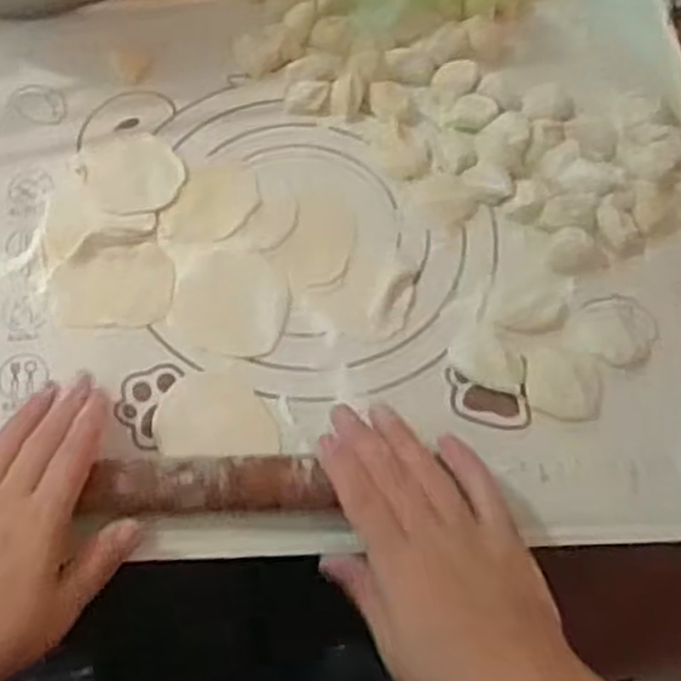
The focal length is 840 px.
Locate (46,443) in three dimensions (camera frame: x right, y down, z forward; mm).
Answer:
(-149, 52, 403)

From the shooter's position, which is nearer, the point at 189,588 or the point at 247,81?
the point at 189,588

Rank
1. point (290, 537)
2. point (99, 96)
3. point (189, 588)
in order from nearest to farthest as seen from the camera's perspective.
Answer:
point (290, 537), point (189, 588), point (99, 96)

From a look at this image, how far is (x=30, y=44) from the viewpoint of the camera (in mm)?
565

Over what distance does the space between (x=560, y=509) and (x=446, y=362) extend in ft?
0.32

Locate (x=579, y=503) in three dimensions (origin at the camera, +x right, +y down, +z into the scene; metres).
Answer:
(0.119, 0.085, 0.481)

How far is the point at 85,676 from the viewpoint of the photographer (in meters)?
0.47

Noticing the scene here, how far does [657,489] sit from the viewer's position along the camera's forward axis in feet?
1.62

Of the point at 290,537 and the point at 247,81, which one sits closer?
the point at 290,537

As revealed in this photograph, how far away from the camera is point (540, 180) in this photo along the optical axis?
556mm

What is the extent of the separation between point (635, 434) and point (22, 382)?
0.34 meters

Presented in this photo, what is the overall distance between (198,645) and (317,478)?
14.6 centimetres

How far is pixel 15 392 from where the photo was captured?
45.3cm

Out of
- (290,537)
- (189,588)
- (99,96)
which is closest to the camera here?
(290,537)

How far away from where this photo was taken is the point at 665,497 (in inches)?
19.40

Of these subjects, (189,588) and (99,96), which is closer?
(189,588)

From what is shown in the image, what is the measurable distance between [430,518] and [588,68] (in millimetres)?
360

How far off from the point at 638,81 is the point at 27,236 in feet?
1.36

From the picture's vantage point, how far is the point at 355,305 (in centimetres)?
50.9

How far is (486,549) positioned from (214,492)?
0.13 m

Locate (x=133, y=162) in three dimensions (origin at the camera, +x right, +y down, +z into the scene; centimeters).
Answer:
(-13.5, -11.6, 52.5)

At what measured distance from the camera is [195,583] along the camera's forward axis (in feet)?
1.63

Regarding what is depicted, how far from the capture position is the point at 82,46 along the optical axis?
0.57 meters
